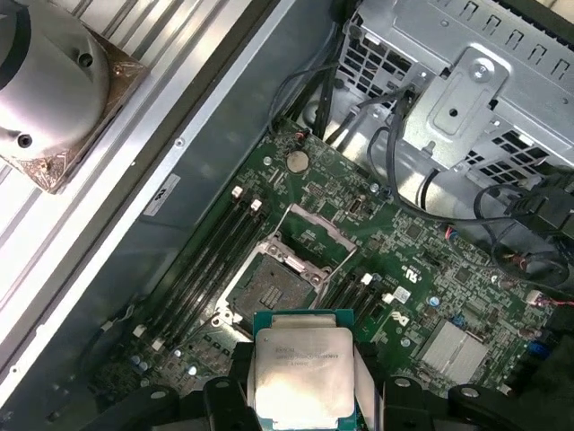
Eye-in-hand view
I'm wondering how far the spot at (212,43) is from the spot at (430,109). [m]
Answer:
Measured point to point, the spot at (430,109) and the spot at (212,43) are 0.234 meters apart.
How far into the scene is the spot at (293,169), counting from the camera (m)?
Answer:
The camera is separated from the spot at (293,169) by 0.322 meters.
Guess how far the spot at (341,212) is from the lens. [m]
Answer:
The spot at (341,212) appears at a camera distance of 0.325 meters.
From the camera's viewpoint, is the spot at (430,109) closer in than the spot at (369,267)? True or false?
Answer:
True.
